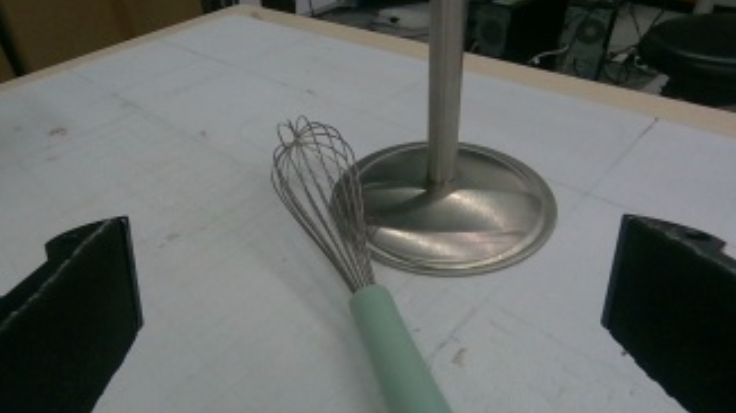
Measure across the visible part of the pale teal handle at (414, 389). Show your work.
Physical size ≈ 2.1 cm
Edge pixels: (386, 401), (432, 382)
Size in pixels = √((432 − 386)² + (401 − 382)²) = 50 px
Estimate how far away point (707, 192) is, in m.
0.313
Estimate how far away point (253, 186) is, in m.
0.370
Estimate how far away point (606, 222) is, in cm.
30.0
